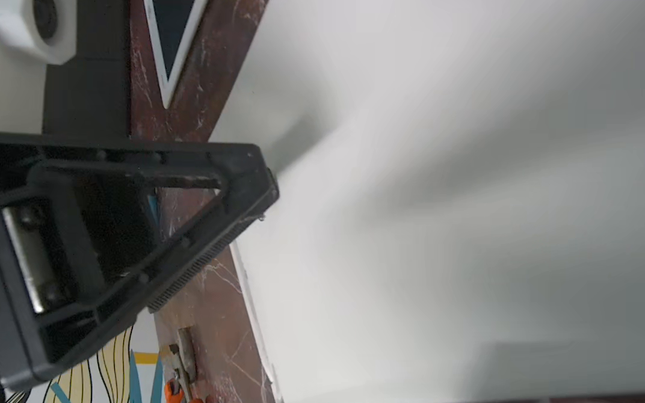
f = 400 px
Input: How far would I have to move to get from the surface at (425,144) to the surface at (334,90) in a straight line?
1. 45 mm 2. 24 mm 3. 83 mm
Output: 1
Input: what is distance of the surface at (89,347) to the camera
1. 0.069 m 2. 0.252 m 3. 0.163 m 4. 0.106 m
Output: 4
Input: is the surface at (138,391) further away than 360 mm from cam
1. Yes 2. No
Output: 1
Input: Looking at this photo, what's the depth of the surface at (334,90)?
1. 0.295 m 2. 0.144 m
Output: 2
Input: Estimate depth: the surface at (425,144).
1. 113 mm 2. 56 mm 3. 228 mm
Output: 1
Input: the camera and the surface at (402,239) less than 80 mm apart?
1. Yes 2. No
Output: 2
